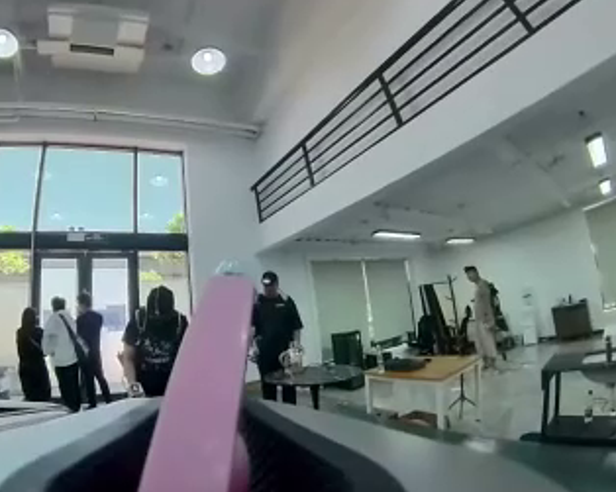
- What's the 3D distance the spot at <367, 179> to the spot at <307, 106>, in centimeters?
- Looks like 164.2 cm.
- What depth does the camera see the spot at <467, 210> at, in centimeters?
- It's 447.3 cm away.
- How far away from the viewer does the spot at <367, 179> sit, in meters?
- 2.898 m, roughly.
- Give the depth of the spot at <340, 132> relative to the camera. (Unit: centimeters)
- Depth: 338.8 cm.
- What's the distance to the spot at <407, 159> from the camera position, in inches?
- It's 100.3 in away.
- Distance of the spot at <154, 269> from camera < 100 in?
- No.
